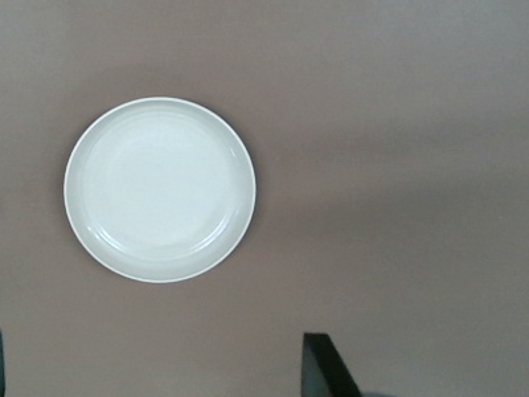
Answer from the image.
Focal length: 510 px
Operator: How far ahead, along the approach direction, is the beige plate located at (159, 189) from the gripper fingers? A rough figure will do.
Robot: 389 millimetres from the fingertips.
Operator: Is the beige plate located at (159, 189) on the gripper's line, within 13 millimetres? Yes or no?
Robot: No.
